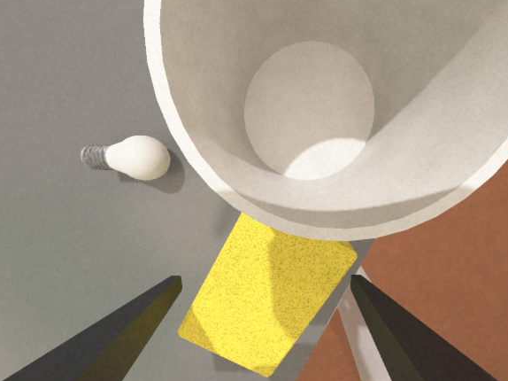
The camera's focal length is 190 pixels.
Question: Work out how far the bulb is from the camera's viewpoint.
[a] 94 mm
[b] 52 mm
Answer: a

Question: Looking at the image, does the mug sit to the right of the end effector?
[a] Yes
[b] No
Answer: a

Question: Whether the bulb is to the gripper's right.
[a] Yes
[b] No
Answer: b

Question: What left/right and up/down correction puts the point at x=88, y=324 dead ahead of the jaws?
[a] 139 mm to the left, then 61 mm up
[b] 139 mm to the left, then 61 mm down
[c] 139 mm to the right, then 61 mm down
[d] 139 mm to the right, then 61 mm up
Answer: b

Question: You're trying to reach the point at x=16, y=172. Move left or right?
[a] left
[b] right
Answer: a

Question: How much does the wrist need to advance for the fingertips to be even with the mug?
Answer: 20 mm

Question: How far from the tips of my gripper is the sponge?
Answer: 7 mm

Question: From the tips of the fingers, how far forward along the approach axis is the point at x=16, y=172?
[a] 57 mm
[b] 8 mm
[c] 15 mm
[d] 29 mm
Answer: d

